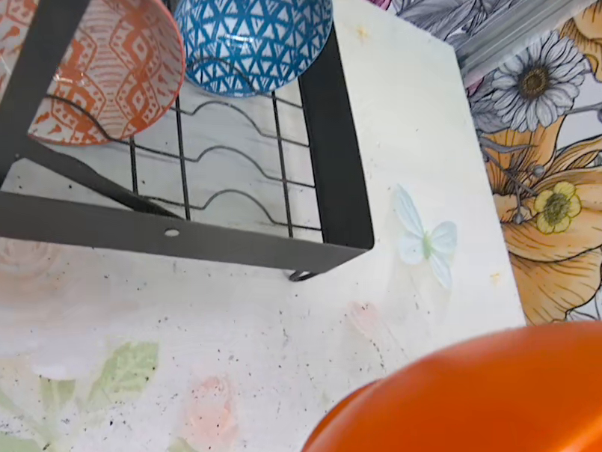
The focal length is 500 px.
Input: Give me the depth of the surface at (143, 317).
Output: 31.4 cm
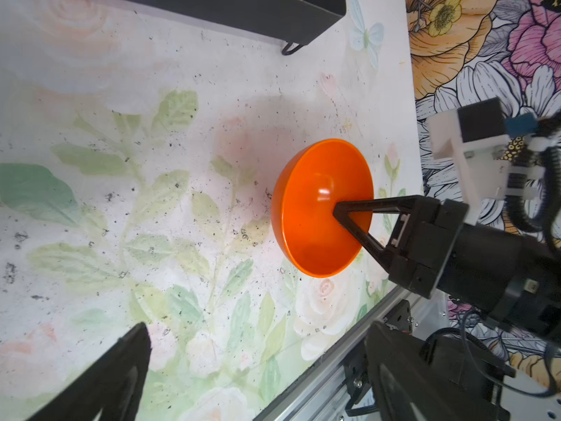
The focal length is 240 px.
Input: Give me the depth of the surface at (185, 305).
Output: 21.2 cm
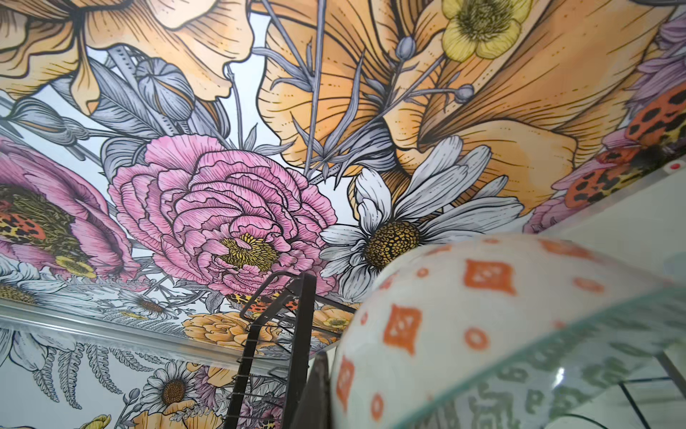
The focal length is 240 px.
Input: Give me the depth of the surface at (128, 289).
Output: 49.2 cm
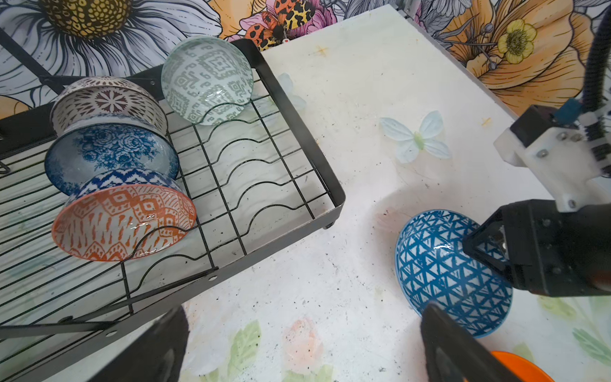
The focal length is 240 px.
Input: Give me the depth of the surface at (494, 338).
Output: 27.3 cm
